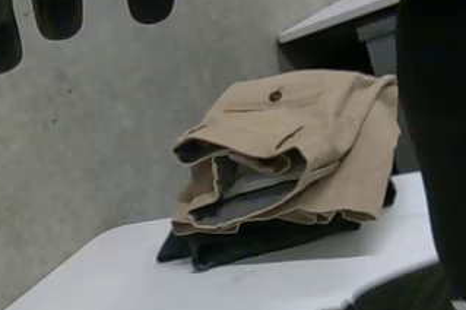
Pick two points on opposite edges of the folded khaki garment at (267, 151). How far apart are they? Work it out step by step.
Real size ~ 23.7 cm
Edge pixels: (176, 159), (398, 141)
Size in pixels = sqrt((398 - 176)**2 + (159 - 141)**2) = 223 px
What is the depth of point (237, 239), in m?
0.664
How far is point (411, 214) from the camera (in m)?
0.610
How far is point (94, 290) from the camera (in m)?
0.767
